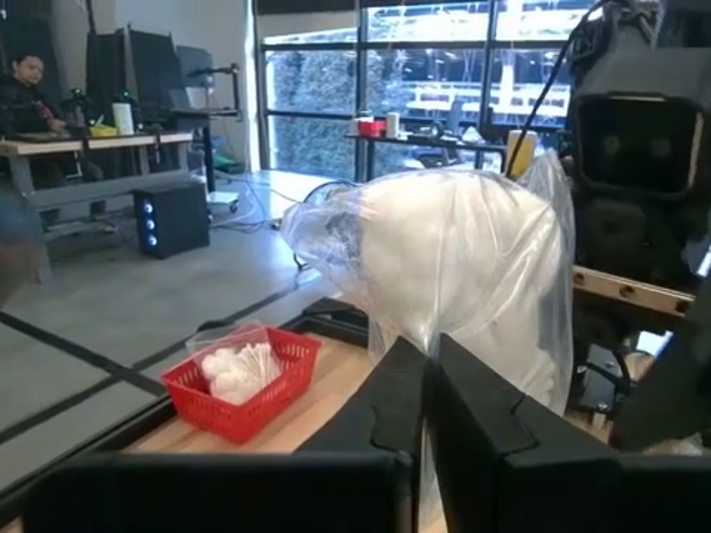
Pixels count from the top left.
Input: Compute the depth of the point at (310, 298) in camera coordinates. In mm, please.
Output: 3000 mm.
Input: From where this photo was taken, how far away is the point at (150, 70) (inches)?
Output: 143.9 in.
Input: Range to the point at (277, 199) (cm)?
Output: 474.5 cm.
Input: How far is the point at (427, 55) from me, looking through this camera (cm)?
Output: 423.8 cm.
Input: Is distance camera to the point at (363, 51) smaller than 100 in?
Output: Nope.
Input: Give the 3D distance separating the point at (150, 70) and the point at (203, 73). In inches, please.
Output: 20.1 in.
